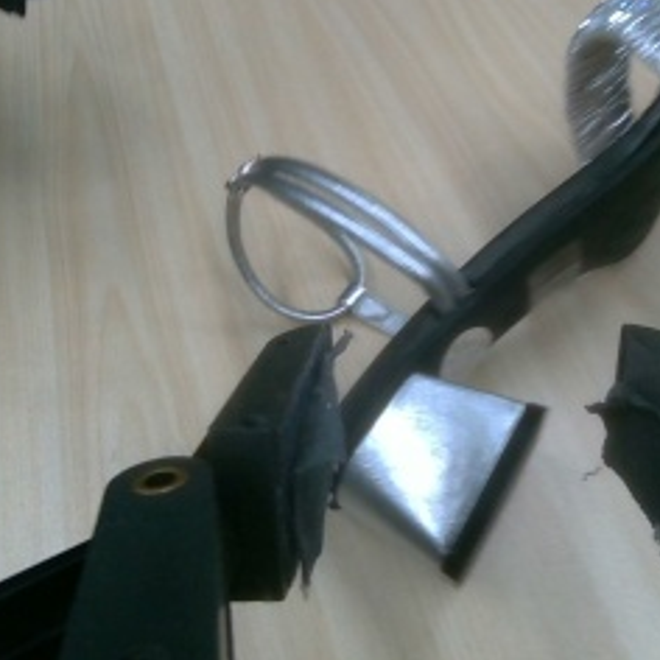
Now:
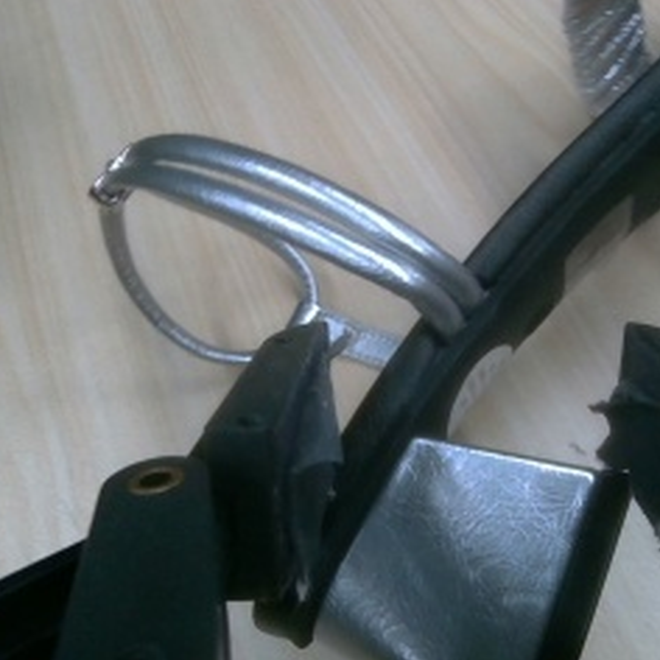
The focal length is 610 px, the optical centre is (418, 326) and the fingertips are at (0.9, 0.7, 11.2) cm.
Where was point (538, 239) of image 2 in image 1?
[511, 258]
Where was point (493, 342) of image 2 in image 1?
[473, 323]
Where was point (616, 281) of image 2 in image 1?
[595, 309]
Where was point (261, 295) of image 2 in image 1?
[321, 274]
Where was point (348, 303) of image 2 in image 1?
[383, 288]
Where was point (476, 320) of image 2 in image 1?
[463, 306]
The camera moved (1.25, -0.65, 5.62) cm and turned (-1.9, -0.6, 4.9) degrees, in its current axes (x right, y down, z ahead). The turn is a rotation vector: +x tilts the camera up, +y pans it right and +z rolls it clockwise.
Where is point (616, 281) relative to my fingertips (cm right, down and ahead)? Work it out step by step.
Match in image 1: (595, 309)
Lens distortion: small, but the parallax is too slight for a reliable depth
Depth by eye ~ 17.8 cm
Right of the camera = (x - centre x) * depth / focal length = (616 - 418) * 17.8 / 610 = 5.8 cm
Down from the camera = (y - centre y) * depth / focal length = (281 - 326) * 17.8 / 610 = -1.3 cm
From the fingertips = (right, down, depth) - fingertips = (5.8, -1.3, 17.8) - (0.9, 0.7, 11.2) = (4.9, -2.0, 6.6) cm
Would closing now pinch that exact spot? no
